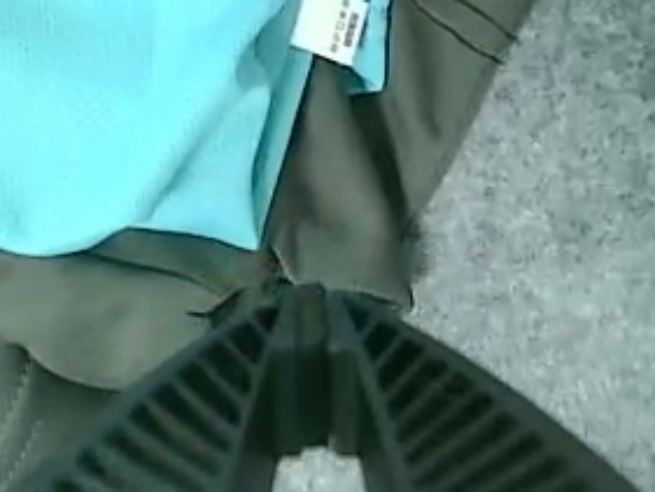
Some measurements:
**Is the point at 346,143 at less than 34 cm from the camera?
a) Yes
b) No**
a

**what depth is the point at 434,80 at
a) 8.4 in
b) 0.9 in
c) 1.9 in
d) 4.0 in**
a

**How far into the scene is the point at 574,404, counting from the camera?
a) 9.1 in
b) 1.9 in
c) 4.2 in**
a

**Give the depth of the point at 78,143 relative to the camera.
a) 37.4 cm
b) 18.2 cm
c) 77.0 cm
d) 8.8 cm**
b

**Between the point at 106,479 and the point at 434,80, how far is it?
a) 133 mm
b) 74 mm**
a

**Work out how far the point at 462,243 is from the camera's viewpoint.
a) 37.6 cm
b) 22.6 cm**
b

